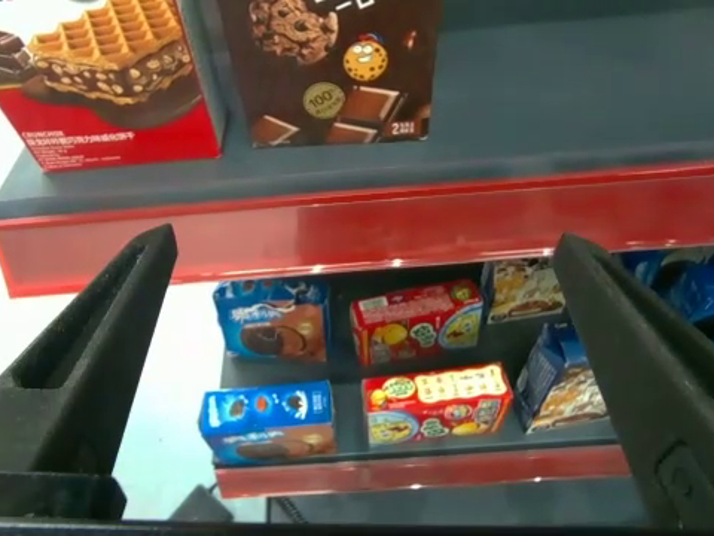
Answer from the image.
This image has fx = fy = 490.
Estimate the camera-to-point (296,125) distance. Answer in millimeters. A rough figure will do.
About 228 millimeters.
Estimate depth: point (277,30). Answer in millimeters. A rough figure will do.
About 194 millimeters.
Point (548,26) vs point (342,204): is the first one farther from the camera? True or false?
True.
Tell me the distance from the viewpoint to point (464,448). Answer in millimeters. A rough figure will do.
About 510 millimeters.
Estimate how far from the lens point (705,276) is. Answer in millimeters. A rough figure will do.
About 514 millimeters.
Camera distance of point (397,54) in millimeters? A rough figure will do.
About 205 millimeters.
